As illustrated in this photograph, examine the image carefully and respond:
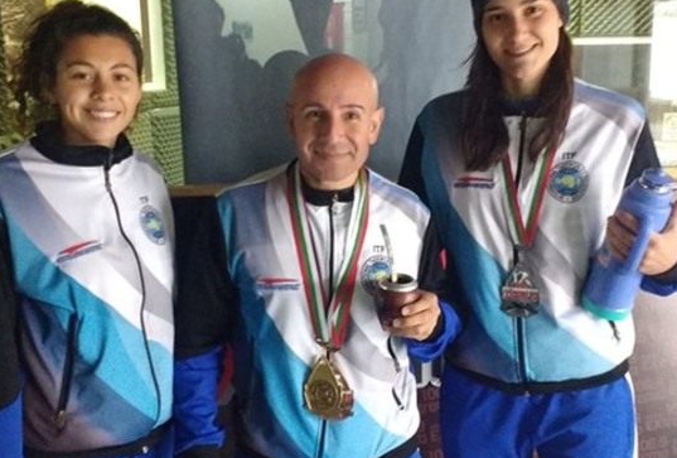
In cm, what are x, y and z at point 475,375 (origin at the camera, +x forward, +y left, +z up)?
(203, -36, -38)

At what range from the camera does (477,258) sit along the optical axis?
6.46 ft

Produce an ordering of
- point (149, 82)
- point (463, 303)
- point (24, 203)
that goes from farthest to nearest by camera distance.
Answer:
point (149, 82)
point (463, 303)
point (24, 203)

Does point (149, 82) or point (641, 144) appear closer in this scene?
point (641, 144)

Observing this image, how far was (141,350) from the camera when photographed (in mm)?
1773

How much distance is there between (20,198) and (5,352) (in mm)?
325

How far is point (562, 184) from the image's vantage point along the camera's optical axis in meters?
1.94

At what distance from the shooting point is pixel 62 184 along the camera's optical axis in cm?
173

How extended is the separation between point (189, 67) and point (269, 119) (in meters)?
0.32

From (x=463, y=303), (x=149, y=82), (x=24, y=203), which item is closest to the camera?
(x=24, y=203)

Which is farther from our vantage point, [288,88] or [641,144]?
[288,88]

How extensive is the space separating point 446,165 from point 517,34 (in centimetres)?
38

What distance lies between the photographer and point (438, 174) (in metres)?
2.05

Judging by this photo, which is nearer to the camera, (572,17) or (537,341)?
(537,341)

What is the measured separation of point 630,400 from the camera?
80.5 inches

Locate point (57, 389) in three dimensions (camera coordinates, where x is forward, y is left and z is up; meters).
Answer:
(1.72, 0.61, -0.35)

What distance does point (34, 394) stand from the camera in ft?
5.71

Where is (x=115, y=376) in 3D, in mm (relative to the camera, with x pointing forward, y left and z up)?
(1742, 494, -327)

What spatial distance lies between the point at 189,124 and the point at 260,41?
37 cm

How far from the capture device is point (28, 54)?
183cm

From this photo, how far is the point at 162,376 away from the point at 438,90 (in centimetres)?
148

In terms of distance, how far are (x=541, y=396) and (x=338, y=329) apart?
585 millimetres

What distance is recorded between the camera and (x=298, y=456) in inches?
70.3
